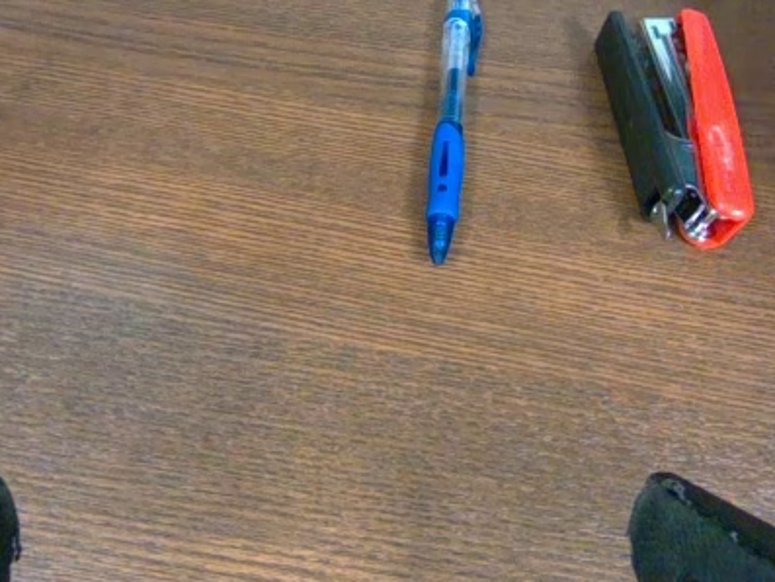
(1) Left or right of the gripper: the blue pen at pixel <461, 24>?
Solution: Right!
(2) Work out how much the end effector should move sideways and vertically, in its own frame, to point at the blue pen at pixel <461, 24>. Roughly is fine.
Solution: Shift 5 cm right and 5 cm up.
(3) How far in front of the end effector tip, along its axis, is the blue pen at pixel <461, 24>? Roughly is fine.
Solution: 21 cm more.
